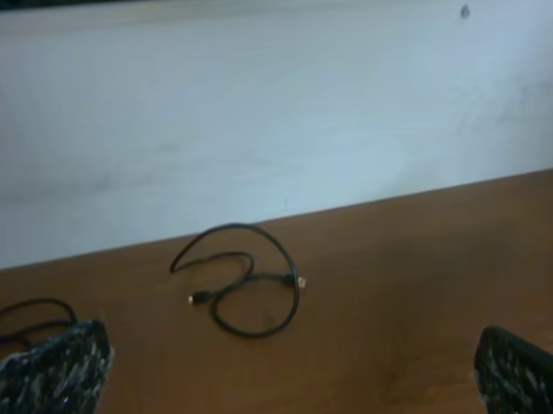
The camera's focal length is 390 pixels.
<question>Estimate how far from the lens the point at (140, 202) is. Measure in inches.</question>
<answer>26.7</answer>
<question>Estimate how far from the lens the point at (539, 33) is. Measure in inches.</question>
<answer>26.4</answer>
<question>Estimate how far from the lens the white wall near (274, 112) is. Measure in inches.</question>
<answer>25.7</answer>
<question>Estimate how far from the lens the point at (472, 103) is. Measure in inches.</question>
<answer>27.9</answer>
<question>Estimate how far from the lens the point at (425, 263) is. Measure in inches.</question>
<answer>22.4</answer>
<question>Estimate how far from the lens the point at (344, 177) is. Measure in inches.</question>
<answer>28.6</answer>
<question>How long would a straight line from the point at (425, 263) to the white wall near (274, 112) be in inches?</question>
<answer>13.6</answer>
